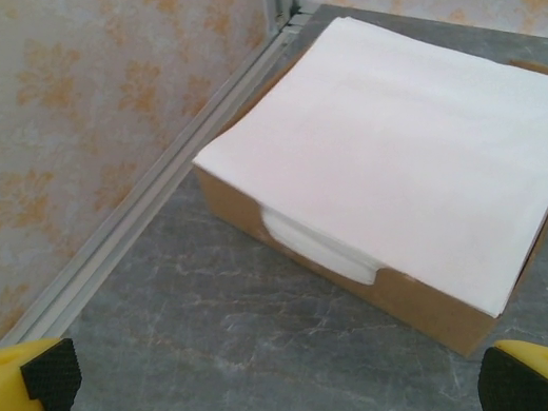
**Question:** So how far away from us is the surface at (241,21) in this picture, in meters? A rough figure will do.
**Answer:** Around 0.50m.

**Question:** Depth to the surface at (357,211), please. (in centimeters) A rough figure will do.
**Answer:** Roughly 24cm.

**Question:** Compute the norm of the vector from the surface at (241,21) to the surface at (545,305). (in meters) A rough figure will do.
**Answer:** That's roughly 0.43m.

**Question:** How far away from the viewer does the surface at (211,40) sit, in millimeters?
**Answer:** The surface at (211,40) sits about 458mm away.

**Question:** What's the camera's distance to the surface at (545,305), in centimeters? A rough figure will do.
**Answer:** 26cm from the camera.

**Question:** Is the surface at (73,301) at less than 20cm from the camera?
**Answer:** no

